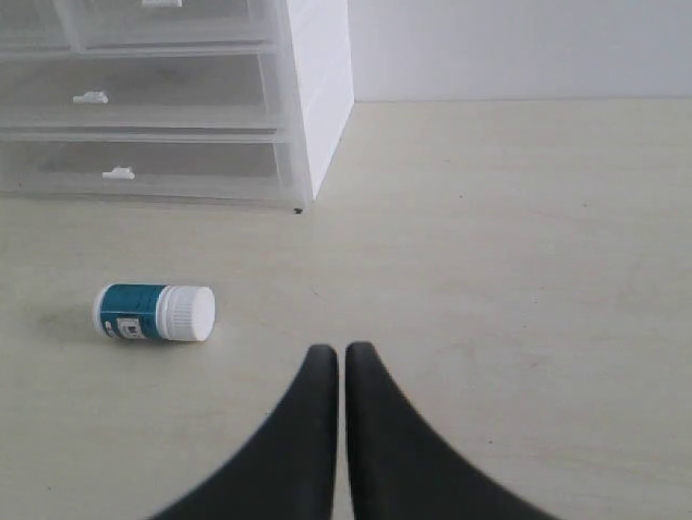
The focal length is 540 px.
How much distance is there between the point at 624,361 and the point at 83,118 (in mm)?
451

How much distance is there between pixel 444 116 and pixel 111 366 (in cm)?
42.4

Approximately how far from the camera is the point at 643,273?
37.4 cm

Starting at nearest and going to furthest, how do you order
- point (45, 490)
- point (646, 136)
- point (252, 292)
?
point (45, 490) < point (252, 292) < point (646, 136)

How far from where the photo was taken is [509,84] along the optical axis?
1.979 feet

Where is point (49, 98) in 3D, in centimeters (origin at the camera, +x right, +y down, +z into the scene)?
(-25.3, -13.8, 45.7)

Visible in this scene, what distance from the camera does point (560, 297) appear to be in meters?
0.362

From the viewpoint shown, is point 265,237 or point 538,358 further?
point 265,237

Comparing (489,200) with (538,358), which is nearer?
(538,358)

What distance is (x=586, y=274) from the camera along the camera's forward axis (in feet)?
1.239

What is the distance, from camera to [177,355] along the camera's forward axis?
35.0 cm

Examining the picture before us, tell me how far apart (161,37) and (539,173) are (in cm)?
33.8

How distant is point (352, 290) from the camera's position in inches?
15.10

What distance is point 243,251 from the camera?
0.431 meters

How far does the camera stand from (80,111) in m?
0.458

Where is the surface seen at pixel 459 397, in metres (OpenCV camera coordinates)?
(0.064, 0.077, 0.307)

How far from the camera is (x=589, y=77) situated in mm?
584

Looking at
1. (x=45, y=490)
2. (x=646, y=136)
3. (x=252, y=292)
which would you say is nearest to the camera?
(x=45, y=490)

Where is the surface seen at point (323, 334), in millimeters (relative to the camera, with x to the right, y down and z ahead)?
(-15, 48, 354)

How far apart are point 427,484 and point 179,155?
44.5 cm

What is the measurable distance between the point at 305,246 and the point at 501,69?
33.3 cm

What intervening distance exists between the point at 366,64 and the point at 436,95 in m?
0.089
